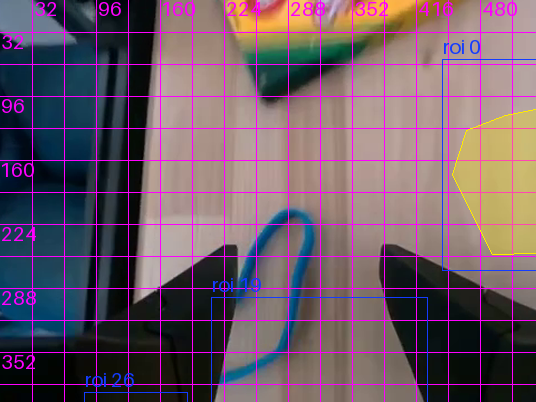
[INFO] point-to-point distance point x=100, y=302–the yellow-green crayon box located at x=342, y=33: 152 millimeters.
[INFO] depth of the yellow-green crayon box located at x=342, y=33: 132 millimeters.
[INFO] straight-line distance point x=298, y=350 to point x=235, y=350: 25 millimeters.
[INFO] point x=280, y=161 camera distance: 146 millimeters.
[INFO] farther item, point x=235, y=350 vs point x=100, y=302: Point x=100, y=302.
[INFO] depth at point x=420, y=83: 129 millimeters.
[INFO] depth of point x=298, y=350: 131 millimeters.
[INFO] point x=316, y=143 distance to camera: 141 millimeters.
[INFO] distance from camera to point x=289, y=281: 136 millimeters.
